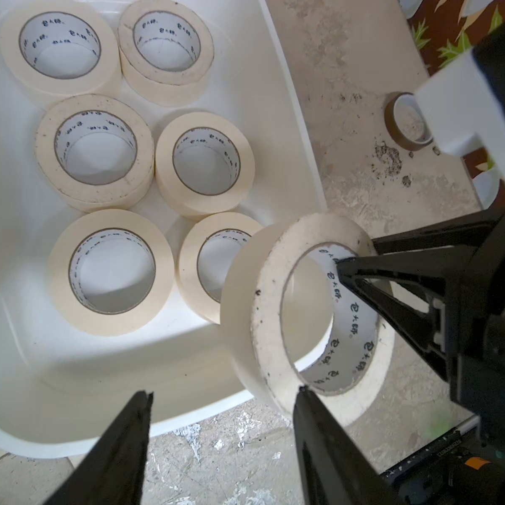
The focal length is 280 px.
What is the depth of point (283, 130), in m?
0.326
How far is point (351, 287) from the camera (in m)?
0.183
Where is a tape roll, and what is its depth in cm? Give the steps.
Pixel: (168, 76)
Edges: (119, 53), (214, 53)
Size in the image = 214 - 119 = 95 px
Real size ≈ 11.3 cm
Distance from the camera = focal length * real size / size in the image = 280 * 11.3 / 95 = 33.3 cm
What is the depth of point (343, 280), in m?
0.184
